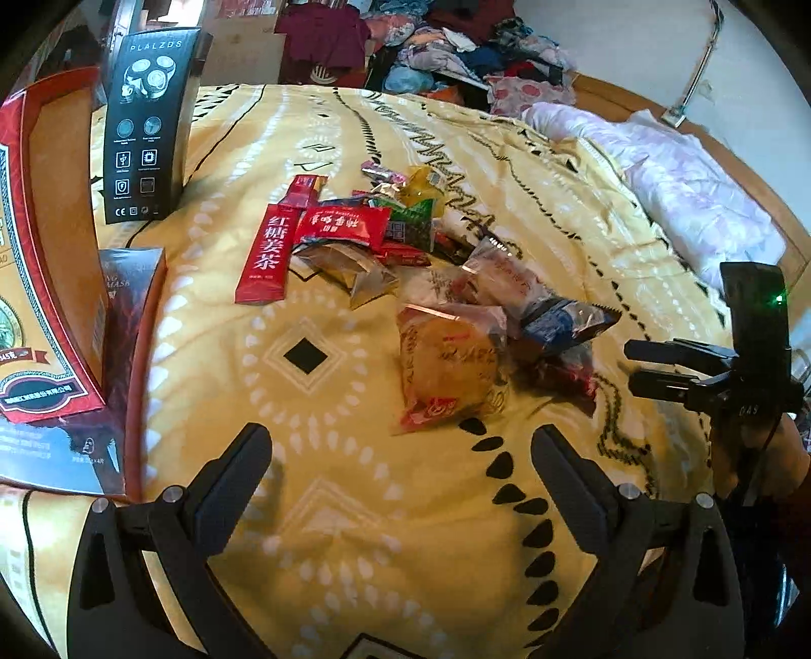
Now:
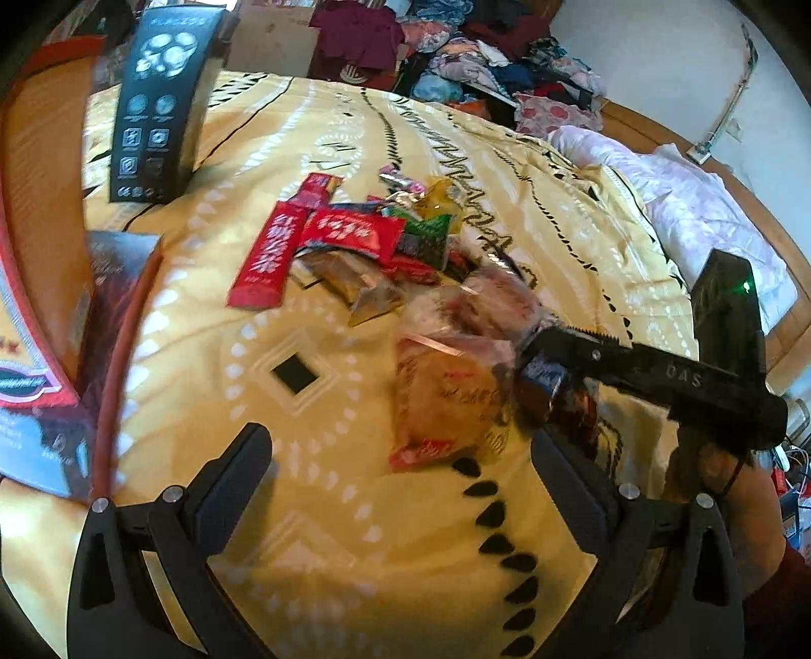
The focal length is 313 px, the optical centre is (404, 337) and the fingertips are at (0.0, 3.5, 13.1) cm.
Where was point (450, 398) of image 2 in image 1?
[450, 359]
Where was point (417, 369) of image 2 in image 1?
[418, 337]
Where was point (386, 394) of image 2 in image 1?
[391, 365]
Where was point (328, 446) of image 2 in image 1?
[342, 416]
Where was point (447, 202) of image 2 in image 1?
[428, 188]
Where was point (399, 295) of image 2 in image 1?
[393, 277]
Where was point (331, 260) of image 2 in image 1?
[327, 252]
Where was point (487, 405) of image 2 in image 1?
[485, 363]
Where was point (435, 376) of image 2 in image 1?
[434, 342]
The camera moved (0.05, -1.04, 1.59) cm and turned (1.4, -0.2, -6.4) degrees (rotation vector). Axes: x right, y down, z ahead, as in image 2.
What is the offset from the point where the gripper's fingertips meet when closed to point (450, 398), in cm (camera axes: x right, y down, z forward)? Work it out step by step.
Match in image 1: (450, 359)
Lens distortion: small
Corrected for the turn = (450, 359) rotated by (-1.4, 0.2, 6.4) degrees = (448, 372)
Disparity in y = 372 - 398 = -26 px
Pixels from centre = 372 - 337 = 35 px
Depth = (focal length * move down - pixels from centre * move ahead) / disparity = (313 * (-1.04) - 35 * 1.59) / (-26) = (-325.52 - 55.65) / (-26) = -381.17 / (-26) = 14.7 cm
Right of the camera = (x - centre x) * depth / focal length = (450 - 404) * 14.7 / 313 = 2.2 cm
Down from the camera = (y - centre y) * depth / focal length = (398 - 337) * 14.7 / 313 = 2.9 cm
Offset = (right, down, depth) - fingertips = (2.2, 2.9, 14.7) - (0.0, 3.5, 13.1) = (2.2, -0.6, 1.6) cm
Is that point where the fingertips would close? no
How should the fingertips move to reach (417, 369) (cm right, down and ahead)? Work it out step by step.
Match in image 1: (418, 337)
Lens distortion: small
Corrected for the turn = (418, 337) rotated by (-1.4, 0.2, 6.4) degrees = (419, 346)
Disparity in y = 346 - 369 = -23 px
Pixels from centre = 346 - 337 = 9 px
Depth = (focal length * move down - pixels from centre * move ahead) / disparity = (313 * (-1.04) - 9 * 1.59) / (-23) = (-325.52 - 14.31) / (-23) = -339.83 / (-23) = 14.8 cm
Right of the camera = (x - centre x) * depth / focal length = (417 - 404) * 14.8 / 313 = 0.6 cm
Down from the camera = (y - centre y) * depth / focal length = (369 - 337) * 14.8 / 313 = 1.5 cm
Offset = (right, down, depth) - fingertips = (0.6, 1.5, 14.8) - (0.0, 3.5, 13.1) = (0.6, -2.0, 1.7) cm
Is that point where the fingertips would close? no
